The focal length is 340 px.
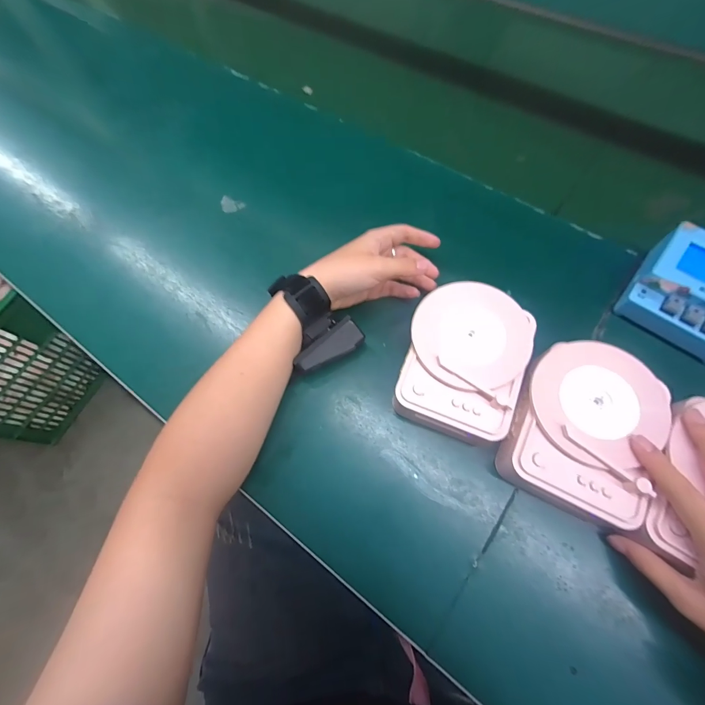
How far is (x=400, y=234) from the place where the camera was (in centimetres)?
34.7

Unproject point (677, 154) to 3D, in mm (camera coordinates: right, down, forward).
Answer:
(423, -257, 440)

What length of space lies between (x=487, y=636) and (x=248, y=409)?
257 mm

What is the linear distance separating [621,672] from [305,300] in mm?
372

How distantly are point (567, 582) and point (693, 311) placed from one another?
0.26 metres

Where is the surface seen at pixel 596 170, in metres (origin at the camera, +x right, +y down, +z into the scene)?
(0.306, -0.228, 0.424)

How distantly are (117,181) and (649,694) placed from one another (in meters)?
1.51

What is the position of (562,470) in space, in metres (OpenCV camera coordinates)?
(0.161, 0.091, 0.260)

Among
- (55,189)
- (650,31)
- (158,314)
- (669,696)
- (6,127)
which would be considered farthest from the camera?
(158,314)

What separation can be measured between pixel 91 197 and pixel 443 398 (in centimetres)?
133.3

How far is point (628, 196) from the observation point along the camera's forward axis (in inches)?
15.72

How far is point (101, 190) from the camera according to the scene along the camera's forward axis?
1.08 m

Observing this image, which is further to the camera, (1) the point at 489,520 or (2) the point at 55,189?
(2) the point at 55,189

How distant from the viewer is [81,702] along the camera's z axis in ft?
0.53

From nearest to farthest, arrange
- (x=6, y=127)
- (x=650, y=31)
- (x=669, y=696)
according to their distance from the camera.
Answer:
(x=669, y=696)
(x=650, y=31)
(x=6, y=127)

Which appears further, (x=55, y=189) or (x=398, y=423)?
(x=55, y=189)

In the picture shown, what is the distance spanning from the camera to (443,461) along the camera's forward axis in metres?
0.31

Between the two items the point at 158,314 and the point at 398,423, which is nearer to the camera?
the point at 398,423

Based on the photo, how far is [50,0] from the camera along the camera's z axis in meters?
0.75

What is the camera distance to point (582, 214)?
0.40 metres

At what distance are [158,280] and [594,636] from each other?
1.46 metres

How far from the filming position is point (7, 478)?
3.404 ft

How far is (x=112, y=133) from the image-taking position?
100.6 cm
